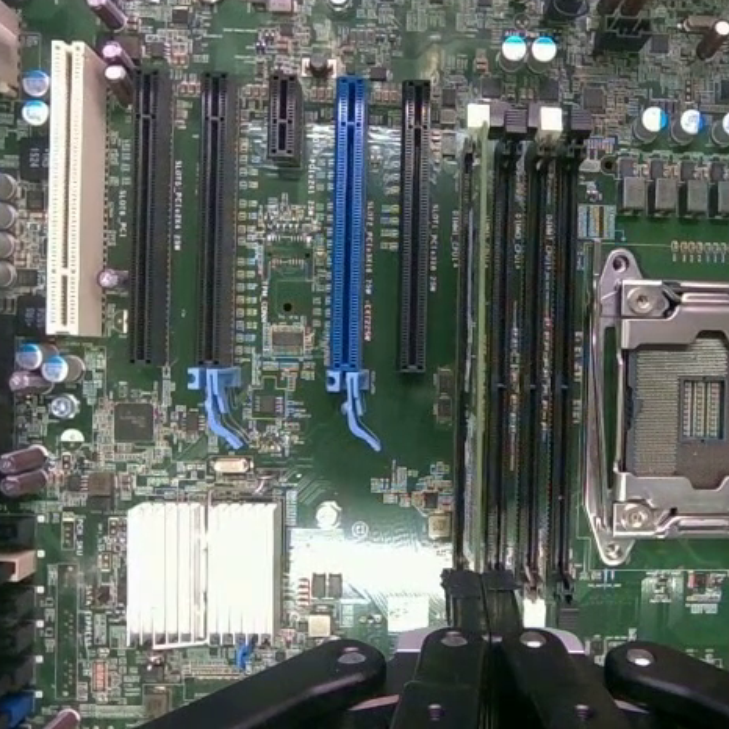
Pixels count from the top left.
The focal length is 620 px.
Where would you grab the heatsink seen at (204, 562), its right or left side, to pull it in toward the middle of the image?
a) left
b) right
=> b) right
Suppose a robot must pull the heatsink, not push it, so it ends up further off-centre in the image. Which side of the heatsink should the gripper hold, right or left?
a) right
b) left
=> b) left
